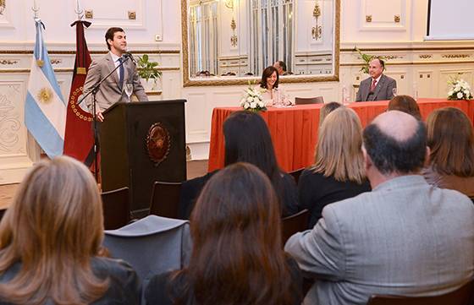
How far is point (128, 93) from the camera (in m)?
5.309
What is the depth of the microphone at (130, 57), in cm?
460.4
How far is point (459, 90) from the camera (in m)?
6.973
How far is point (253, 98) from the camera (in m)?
5.750
